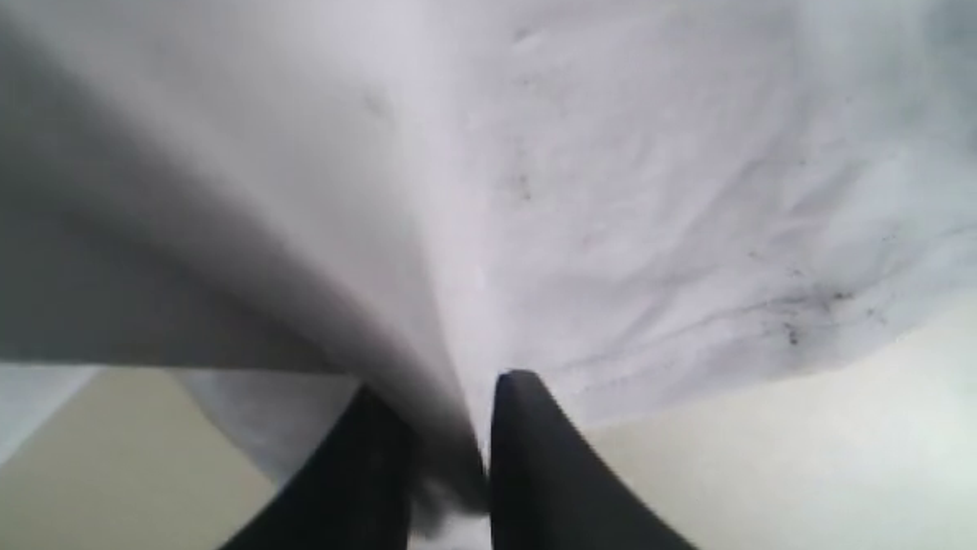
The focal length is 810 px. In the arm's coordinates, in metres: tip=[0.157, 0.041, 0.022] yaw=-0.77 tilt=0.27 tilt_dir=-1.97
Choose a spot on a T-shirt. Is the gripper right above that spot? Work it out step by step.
T-shirt: at (616, 109)
Going straight down, the gripper lands at: (431, 310)
Gap right in the image ~ 0.030 m
Gap up in the image ~ 0.036 m
Image right, in the arm's axes = (cos(yaw), sin(yaw)) = (cos(-0.77), sin(-0.77)) = (0.718, -0.696)
Image up, in the arm's axes = (-sin(yaw), cos(yaw)) = (0.696, 0.718)
Move = gap right * image right + gap up * image up = 0.030 * (0.718, -0.696) + 0.036 * (0.696, 0.718) = (0.047, 0.005) m
Target = tip + move = (0.157, 0.041) + (0.047, 0.005) = (0.204, 0.046) m
Length of the move = sqrt(0.047**2 + 0.005**2) = 0.047 m
Lined up (within 0.02 m)? 0.047 >= 0.02, so no
